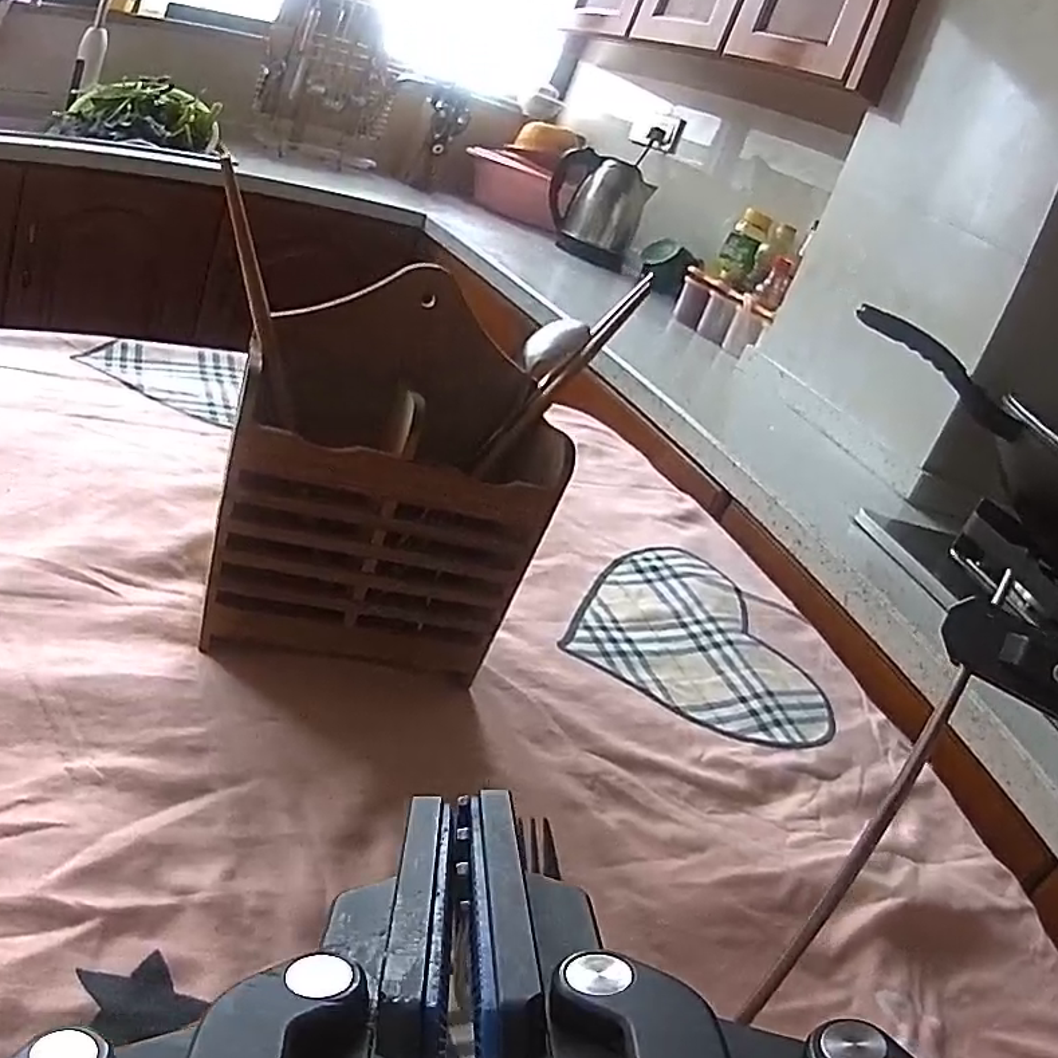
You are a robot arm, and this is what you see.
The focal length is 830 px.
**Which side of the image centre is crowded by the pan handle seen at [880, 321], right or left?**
right

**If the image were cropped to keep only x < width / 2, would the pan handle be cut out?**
yes

